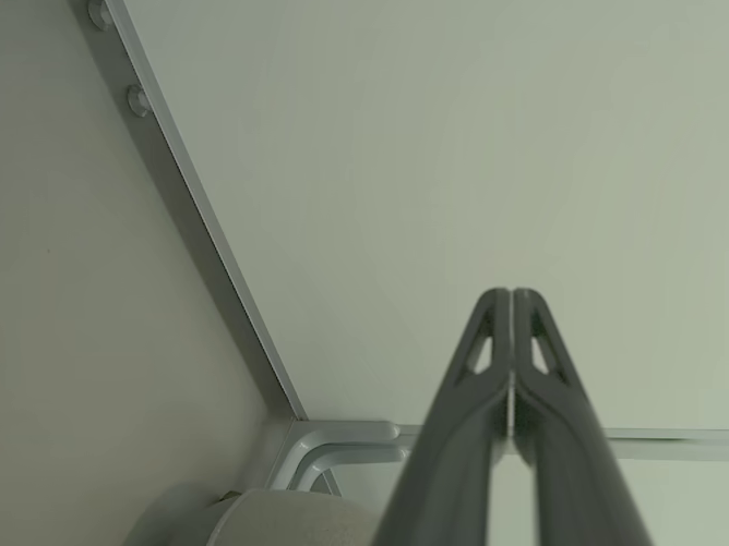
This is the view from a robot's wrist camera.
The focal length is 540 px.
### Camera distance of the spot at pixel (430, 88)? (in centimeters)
I'd estimate 55.3 cm.

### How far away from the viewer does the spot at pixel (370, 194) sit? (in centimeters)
Somewhere near 64.9 cm.

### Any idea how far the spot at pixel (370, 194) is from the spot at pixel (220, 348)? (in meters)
Looks like 0.376 m.

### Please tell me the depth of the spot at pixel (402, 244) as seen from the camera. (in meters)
The camera is 0.678 m from the spot at pixel (402, 244).

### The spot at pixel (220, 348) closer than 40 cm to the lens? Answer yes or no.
no

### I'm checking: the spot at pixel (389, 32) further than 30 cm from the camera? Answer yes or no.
yes

